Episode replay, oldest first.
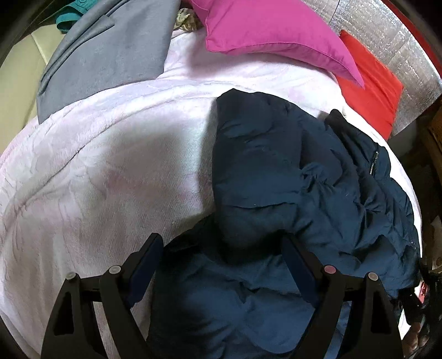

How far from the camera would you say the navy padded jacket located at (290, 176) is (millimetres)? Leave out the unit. 122
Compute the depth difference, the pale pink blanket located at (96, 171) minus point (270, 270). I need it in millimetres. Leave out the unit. 28
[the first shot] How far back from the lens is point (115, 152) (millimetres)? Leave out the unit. 150
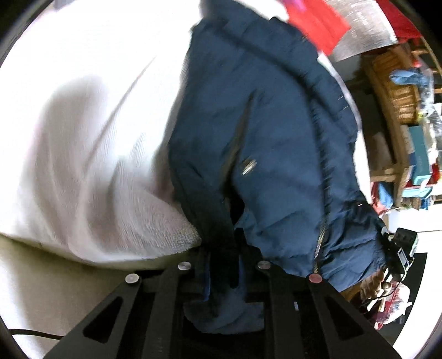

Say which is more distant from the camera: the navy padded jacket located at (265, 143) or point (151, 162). navy padded jacket located at (265, 143)
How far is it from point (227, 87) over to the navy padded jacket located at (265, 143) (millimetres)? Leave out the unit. 70
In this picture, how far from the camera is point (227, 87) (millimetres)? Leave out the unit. 146
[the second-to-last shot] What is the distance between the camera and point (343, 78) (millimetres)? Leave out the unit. 250
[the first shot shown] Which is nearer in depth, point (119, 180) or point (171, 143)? point (119, 180)
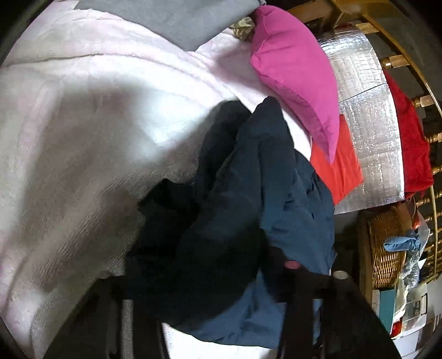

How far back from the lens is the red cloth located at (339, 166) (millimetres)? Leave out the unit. 674
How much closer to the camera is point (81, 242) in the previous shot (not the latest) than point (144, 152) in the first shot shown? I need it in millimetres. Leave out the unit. 52
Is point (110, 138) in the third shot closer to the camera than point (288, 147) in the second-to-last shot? yes
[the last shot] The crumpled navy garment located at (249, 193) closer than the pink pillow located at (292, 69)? yes
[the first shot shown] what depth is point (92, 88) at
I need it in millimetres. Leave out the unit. 176
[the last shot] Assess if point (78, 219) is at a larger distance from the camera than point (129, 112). no
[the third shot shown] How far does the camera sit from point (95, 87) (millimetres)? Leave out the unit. 100
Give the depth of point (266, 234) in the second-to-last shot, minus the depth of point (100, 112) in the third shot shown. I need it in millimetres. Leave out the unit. 61
